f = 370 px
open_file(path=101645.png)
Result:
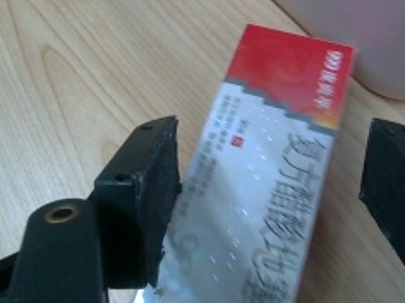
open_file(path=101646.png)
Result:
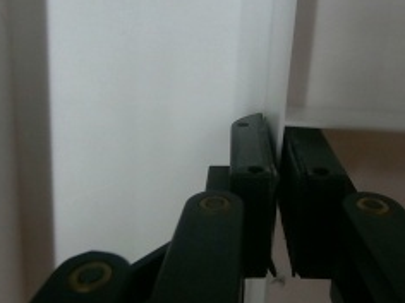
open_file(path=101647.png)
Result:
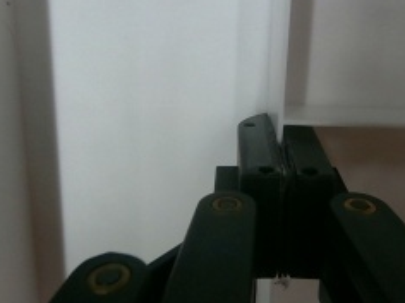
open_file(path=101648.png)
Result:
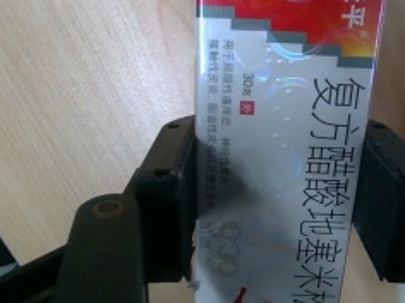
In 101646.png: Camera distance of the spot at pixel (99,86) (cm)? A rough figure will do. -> The depth of the spot at pixel (99,86) is 12 centimetres.
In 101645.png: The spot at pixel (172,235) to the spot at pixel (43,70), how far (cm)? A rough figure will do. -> The distance separating the spot at pixel (172,235) and the spot at pixel (43,70) is roughly 10 centimetres.
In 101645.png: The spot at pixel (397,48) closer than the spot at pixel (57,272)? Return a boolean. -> False
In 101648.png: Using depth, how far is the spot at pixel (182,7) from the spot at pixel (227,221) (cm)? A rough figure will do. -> The segment joining the spot at pixel (182,7) and the spot at pixel (227,221) has a length of 10 centimetres.
